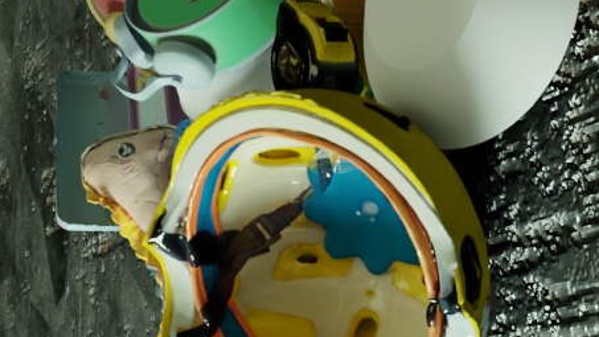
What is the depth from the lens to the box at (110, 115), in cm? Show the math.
Opposite edges: (115, 68), (115, 232)
Real span parallel to the image plane ≈ 15.3 cm
Span in the image = 232 - 68 = 164 px
Focal length ≈ 1210 px
Depth = focal length × real span / span in the image = 1210 × 15.3 / 164 = 112.9 cm
